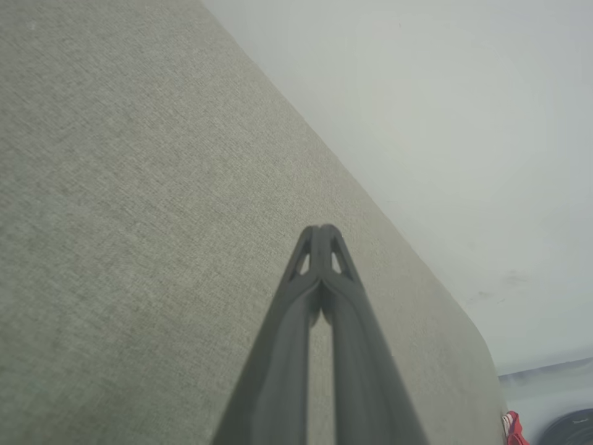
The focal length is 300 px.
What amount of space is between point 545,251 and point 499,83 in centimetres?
46.1

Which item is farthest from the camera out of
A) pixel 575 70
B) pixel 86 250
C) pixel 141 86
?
pixel 575 70

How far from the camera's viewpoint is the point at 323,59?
1.774 ft

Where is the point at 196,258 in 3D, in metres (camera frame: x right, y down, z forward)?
(-0.062, 0.022, 0.199)

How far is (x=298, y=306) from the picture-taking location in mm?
74

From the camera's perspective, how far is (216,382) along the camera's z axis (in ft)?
0.585

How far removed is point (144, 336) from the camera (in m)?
0.162

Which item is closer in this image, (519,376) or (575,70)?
(575,70)

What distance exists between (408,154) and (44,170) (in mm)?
594

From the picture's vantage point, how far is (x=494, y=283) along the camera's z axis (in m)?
0.793

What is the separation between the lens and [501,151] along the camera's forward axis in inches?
22.42

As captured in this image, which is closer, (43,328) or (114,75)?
(43,328)

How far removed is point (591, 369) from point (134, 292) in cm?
135.1

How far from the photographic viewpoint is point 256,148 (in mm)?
298

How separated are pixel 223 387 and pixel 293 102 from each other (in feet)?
1.771

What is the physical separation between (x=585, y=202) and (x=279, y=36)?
2.404 ft

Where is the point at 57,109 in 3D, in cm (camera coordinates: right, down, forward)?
(-13.2, -6.3, 17.6)

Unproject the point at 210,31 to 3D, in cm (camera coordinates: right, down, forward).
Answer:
(-9.7, -21.7, 34.6)

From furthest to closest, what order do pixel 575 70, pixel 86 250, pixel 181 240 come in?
pixel 575 70 → pixel 181 240 → pixel 86 250

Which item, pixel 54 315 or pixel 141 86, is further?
pixel 141 86

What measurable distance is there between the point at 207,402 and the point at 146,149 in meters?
0.157

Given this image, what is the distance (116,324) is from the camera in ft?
0.511

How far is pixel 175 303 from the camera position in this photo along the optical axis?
0.179 meters
